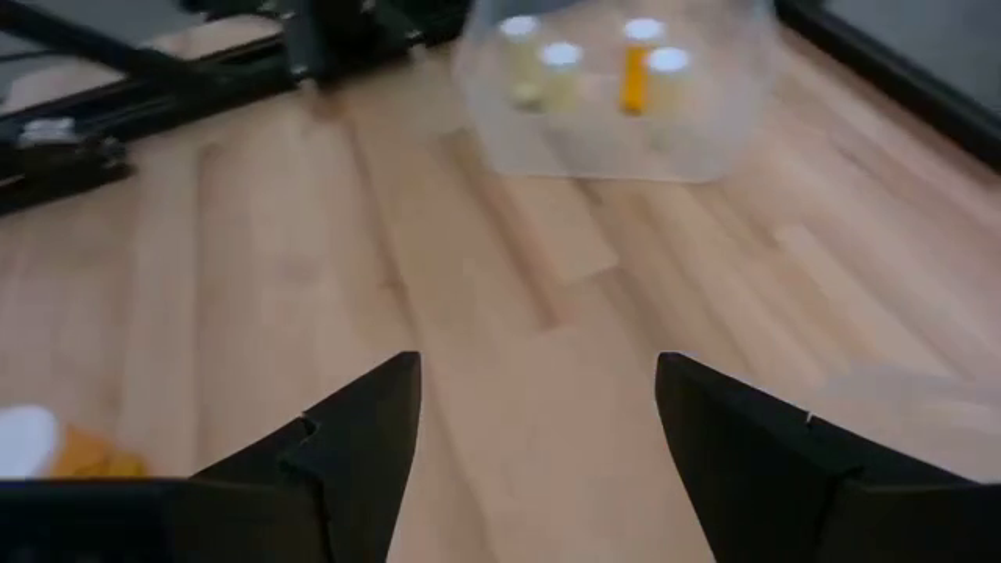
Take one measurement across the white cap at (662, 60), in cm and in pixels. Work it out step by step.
True size ≈ 2.7 cm
Endpoints: (646, 60), (688, 60)
Apparent size = 688 - 646 = 42 px
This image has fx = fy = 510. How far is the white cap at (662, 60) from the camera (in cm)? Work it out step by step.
Distance from the camera = focal length * true size / apparent size = 510 * 2.7 / 42 = 32.8 cm
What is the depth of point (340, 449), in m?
0.07
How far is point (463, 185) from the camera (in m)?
0.38
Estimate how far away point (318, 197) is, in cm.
39.4
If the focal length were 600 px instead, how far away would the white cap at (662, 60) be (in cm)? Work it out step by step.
Distance from the camera = focal length * true size / apparent size = 600 * 2.7 / 42 = 38.6 cm
